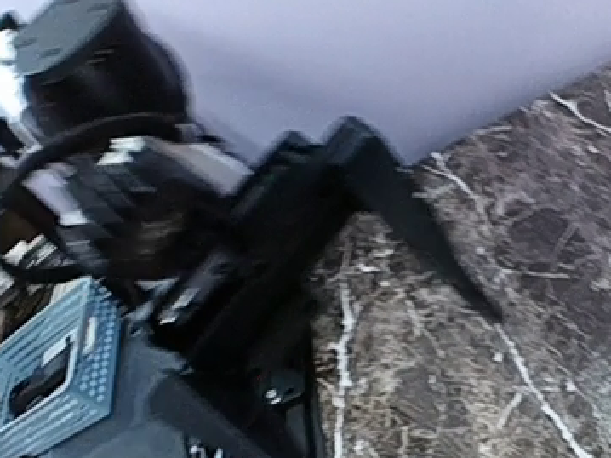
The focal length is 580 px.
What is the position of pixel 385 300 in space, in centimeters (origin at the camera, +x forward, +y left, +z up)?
(57.3, -8.0, -7.1)

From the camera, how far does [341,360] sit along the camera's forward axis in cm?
55.4

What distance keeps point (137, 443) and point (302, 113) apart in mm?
440

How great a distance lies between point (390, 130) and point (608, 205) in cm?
30.2

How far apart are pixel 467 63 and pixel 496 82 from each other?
0.046 m

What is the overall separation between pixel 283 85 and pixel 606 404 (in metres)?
0.486

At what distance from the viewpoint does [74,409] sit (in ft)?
2.314

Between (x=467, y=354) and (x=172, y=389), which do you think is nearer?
(x=172, y=389)

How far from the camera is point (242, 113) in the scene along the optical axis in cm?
68.9

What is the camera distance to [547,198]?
53.8 cm

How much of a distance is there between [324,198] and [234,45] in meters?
0.470

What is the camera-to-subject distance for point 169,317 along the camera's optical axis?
0.739 ft

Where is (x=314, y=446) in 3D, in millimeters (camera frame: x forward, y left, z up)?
(503, -5, -196)

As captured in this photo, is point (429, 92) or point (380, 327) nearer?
point (380, 327)

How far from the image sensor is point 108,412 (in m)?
0.721

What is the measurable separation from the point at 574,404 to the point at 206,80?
51.5 centimetres

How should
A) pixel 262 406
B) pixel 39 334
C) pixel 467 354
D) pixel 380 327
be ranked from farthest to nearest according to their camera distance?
pixel 39 334
pixel 380 327
pixel 467 354
pixel 262 406

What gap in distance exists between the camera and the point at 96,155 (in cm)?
14.9

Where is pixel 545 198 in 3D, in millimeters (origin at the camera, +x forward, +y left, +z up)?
(539, -234, 34)

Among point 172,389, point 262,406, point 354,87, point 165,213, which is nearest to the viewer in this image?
point 165,213

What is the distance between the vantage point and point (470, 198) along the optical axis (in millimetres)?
601

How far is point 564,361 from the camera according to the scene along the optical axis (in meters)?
0.413
